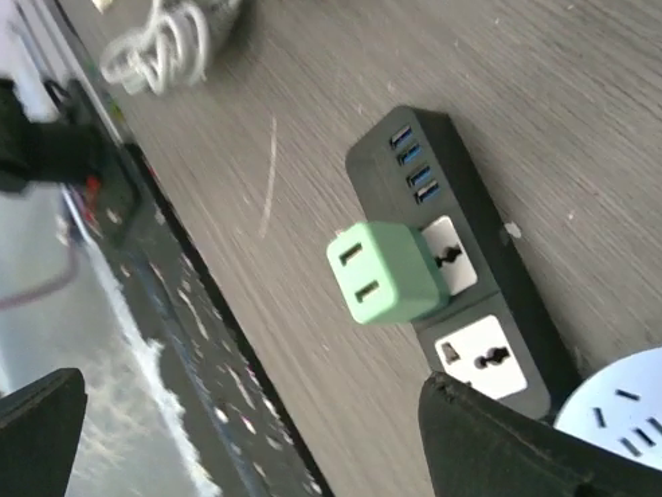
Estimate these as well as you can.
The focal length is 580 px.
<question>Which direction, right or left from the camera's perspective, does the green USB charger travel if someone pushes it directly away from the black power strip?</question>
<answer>Left.</answer>
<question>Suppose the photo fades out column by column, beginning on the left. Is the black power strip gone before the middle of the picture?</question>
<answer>No.</answer>
